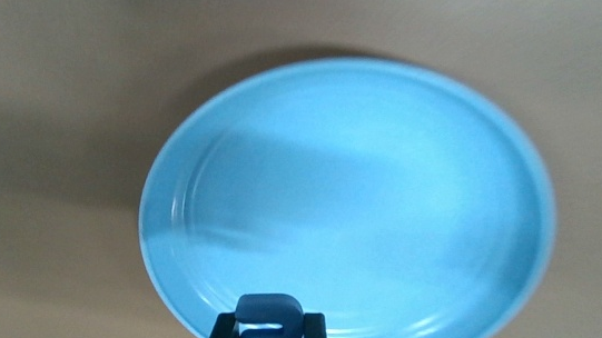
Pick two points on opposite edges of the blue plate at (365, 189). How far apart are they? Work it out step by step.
Actual size ≈ 18.8 cm
Opposite edges: (151, 168), (548, 255)
Size in pixels = √((548 − 151)² + (255 − 168)²) = 406 px
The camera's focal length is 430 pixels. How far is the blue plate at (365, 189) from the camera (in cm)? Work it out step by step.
Depth = focal length × actual size ÷ size in pixels = 430 × 18.8 ÷ 406 = 19.9 cm
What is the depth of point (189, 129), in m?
0.181
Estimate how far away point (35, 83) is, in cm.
19.4
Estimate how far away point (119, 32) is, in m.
0.182
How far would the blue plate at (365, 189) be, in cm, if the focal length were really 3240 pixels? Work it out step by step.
Depth = focal length × actual size ÷ size in pixels = 3240 × 18.8 ÷ 406 = 150.0 cm
